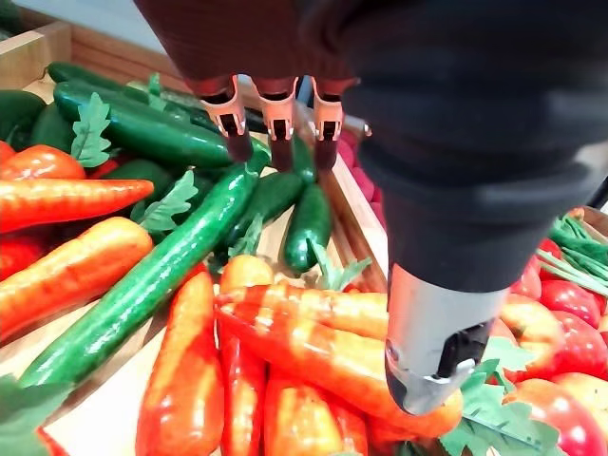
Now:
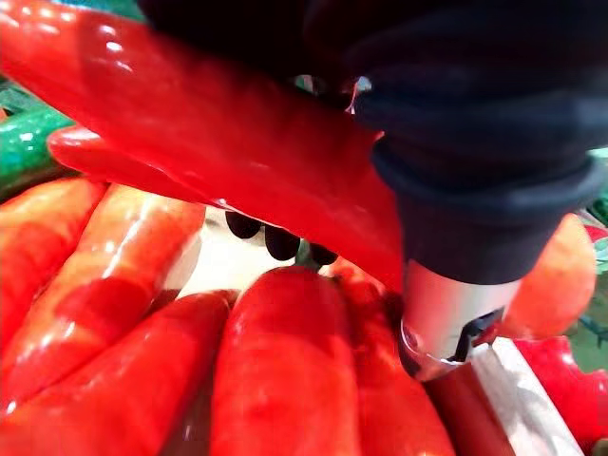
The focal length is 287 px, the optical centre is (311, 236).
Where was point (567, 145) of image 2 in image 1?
on the gripper
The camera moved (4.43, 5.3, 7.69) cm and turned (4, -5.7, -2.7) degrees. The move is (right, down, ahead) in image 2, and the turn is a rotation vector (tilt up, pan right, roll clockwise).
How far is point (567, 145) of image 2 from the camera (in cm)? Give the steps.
Same point in image 1: it moves with the camera, so can't triangulate
Estimated depth ~ 4.2 cm
